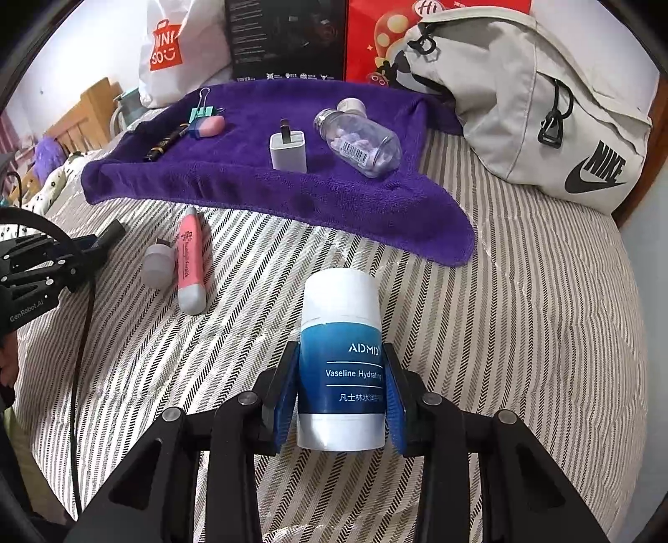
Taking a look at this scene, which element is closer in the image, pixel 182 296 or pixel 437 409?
pixel 437 409

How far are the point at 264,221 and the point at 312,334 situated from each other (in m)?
0.101

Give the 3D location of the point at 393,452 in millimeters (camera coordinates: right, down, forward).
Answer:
(26, 79, 100)

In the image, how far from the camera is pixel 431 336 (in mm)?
130

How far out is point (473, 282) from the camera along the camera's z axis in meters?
0.147

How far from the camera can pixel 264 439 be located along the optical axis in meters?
0.065

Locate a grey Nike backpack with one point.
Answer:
(543, 108)

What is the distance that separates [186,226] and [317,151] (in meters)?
0.127

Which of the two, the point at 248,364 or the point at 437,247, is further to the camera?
the point at 437,247

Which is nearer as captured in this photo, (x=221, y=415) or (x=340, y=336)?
(x=221, y=415)

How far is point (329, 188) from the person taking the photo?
133 millimetres

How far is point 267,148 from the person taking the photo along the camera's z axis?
209 mm

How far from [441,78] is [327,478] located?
0.309 m

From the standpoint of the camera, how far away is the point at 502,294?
0.143 m

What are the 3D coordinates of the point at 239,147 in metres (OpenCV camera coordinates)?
(-0.097, -0.133, 0.212)

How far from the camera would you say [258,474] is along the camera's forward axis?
93mm

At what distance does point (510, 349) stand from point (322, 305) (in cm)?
11.4

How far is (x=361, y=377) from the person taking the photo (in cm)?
9.1

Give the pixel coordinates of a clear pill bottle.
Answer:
(358, 140)
